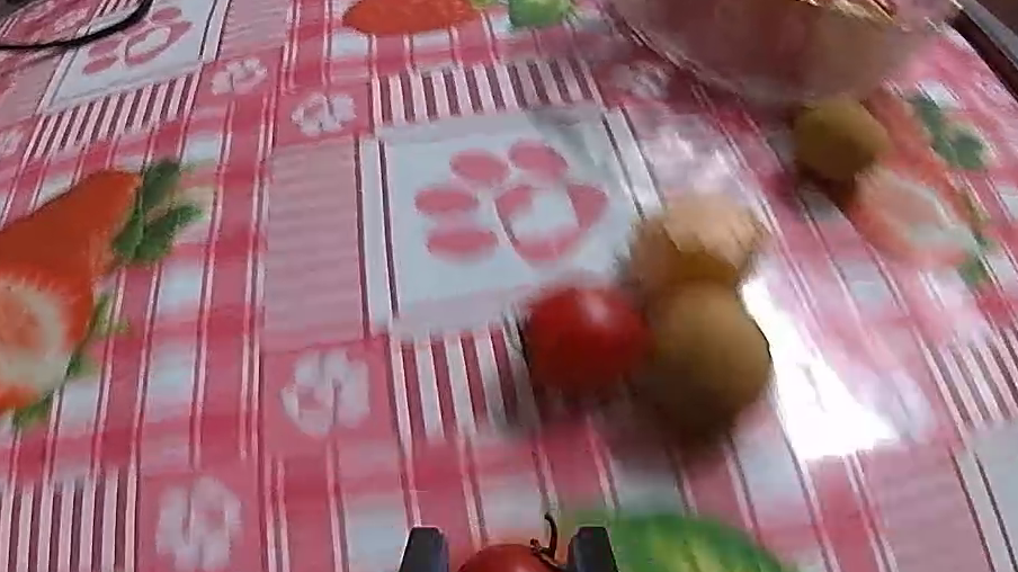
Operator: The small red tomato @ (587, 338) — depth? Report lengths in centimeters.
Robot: The distance from the camera to the small red tomato @ (587, 338) is 13 cm.
